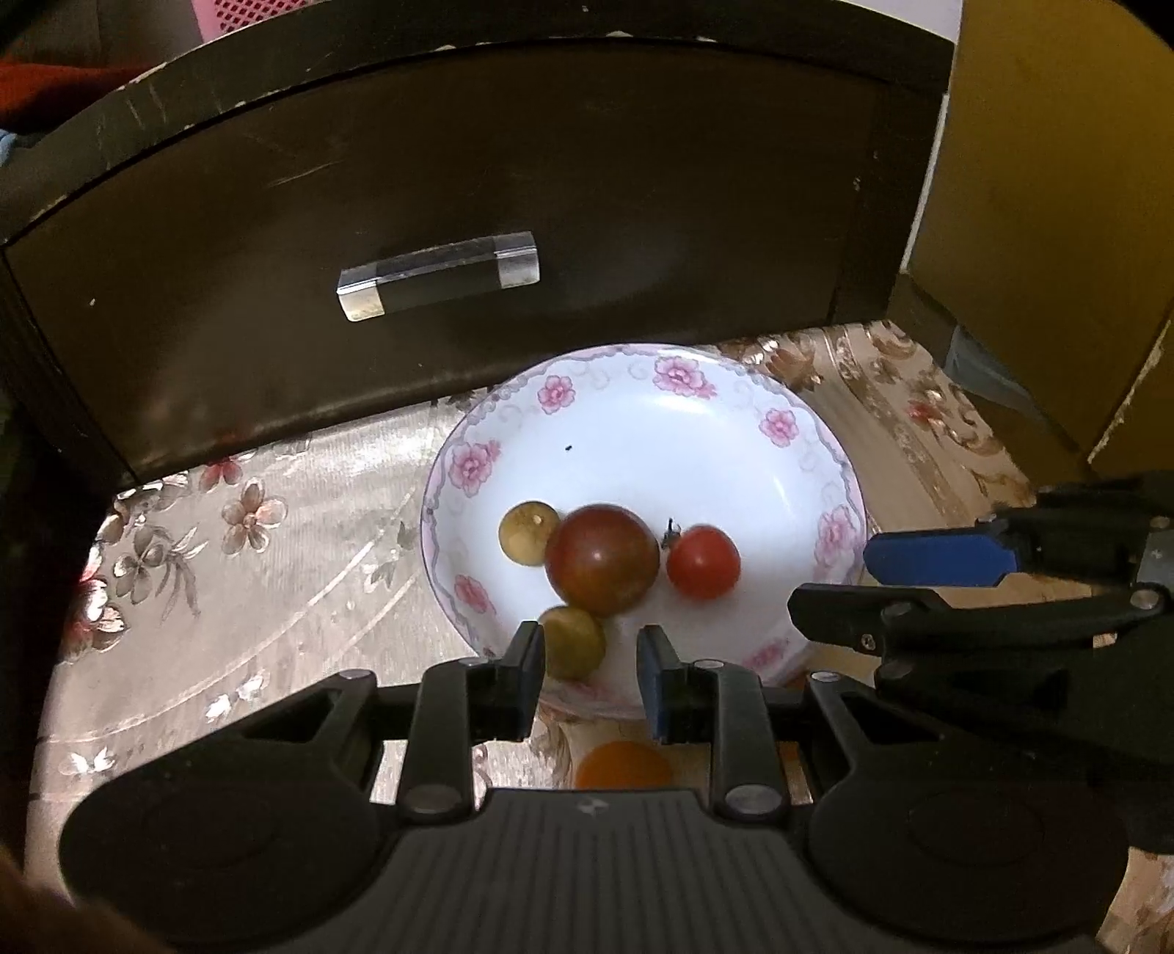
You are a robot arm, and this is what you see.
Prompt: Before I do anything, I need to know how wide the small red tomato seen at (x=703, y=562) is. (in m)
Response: 0.028 m

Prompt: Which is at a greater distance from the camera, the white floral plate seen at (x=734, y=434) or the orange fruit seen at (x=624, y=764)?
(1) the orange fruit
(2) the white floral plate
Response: (2)

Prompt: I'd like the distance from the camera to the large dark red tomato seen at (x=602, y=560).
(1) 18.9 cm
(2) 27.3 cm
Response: (1)

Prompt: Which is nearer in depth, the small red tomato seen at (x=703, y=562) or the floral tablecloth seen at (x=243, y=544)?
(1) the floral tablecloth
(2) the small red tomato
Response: (2)

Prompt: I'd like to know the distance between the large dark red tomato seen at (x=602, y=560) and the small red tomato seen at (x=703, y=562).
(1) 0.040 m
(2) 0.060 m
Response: (1)

